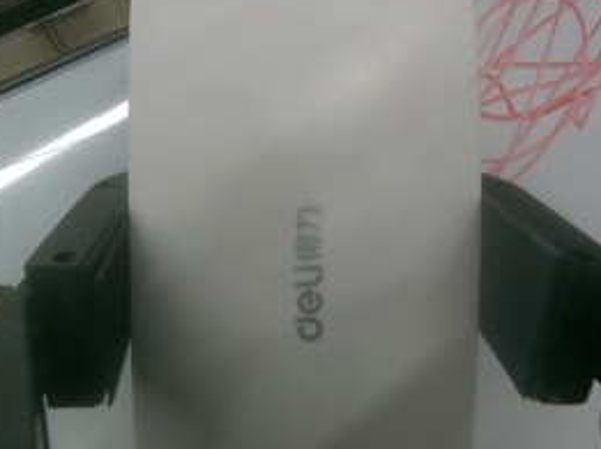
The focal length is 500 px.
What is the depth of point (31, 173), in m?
0.130
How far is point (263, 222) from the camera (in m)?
0.086
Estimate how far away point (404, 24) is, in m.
0.089
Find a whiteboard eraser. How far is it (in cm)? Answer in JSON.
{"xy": [298, 183], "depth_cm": 8.6}
